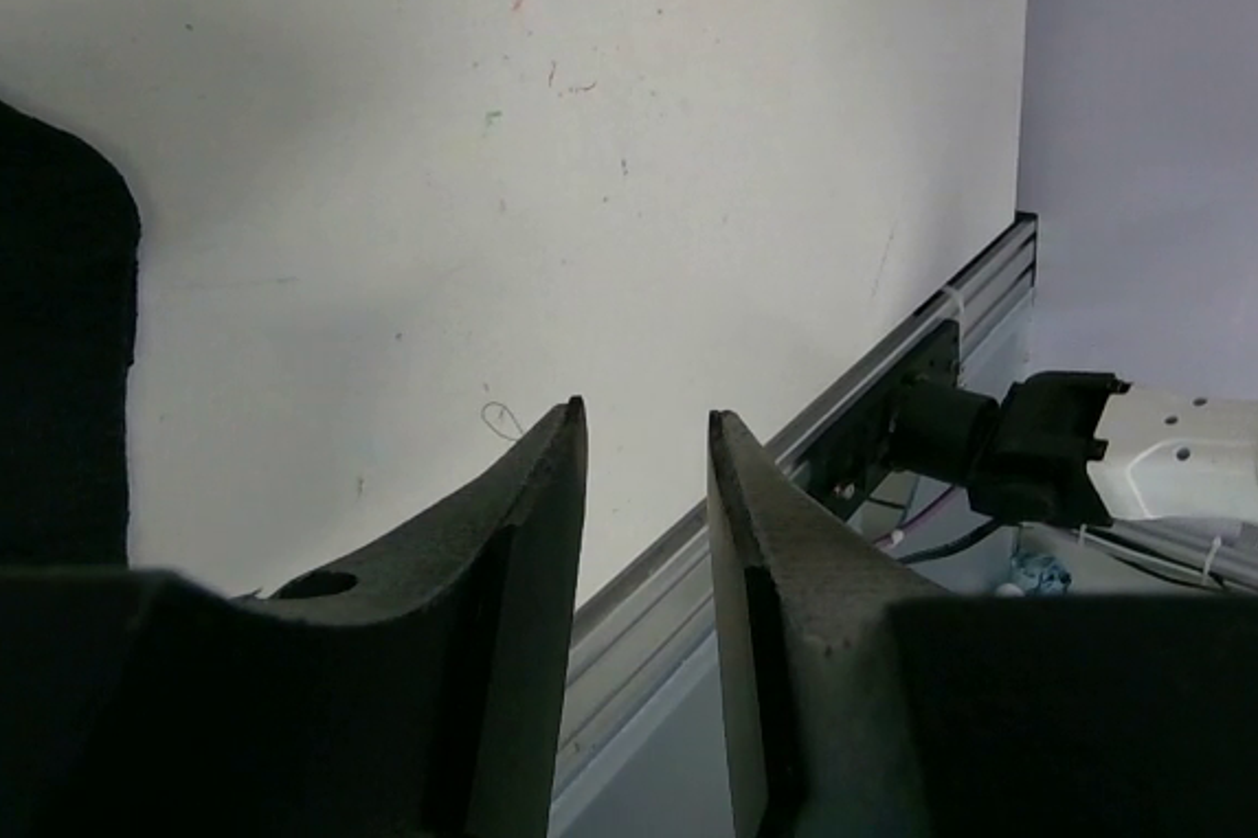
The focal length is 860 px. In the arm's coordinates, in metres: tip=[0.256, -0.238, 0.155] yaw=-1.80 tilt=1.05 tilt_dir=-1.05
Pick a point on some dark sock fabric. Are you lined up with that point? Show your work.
Dark sock fabric: at (60, 227)
Where the gripper would land, going straight down: (249, 301)
Error right in the picture: about -0.046 m
Error up in the picture: about 0.026 m
Picture right, in the arm's axes = (cos(yaw), sin(yaw)) = (cos(-1.80), sin(-1.80)) = (-0.227, -0.974)
Picture up, in the arm's axes = (-sin(yaw), cos(yaw)) = (0.974, -0.227)
Move = error right * picture right + error up * picture up = -0.046 * (-0.227, -0.974) + 0.026 * (0.974, -0.227) = (0.036, 0.039) m
Goal = tip + move = (0.256, -0.238) + (0.036, 0.039) = (0.292, -0.199) m
Length of the move = sqrt(0.036^2 + 0.039^2) = 0.053 m
Lined up (within 0.02 m)? 0.053 >= 0.02, so no
